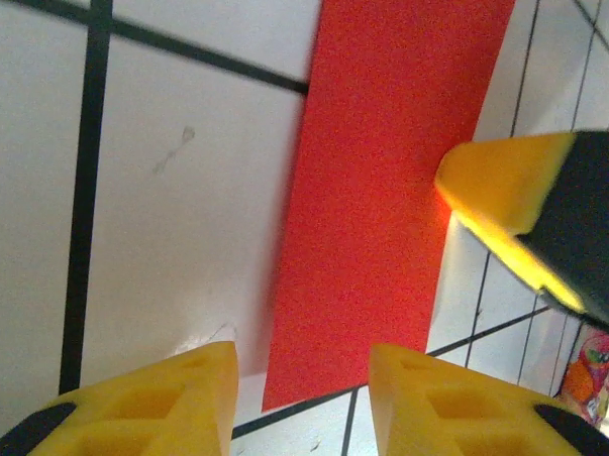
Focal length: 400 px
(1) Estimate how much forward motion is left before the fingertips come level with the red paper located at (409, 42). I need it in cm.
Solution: 8.0cm
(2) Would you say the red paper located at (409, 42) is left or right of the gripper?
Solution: right
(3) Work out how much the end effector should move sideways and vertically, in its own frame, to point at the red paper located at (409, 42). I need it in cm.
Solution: right by 3.7cm, up by 6.5cm
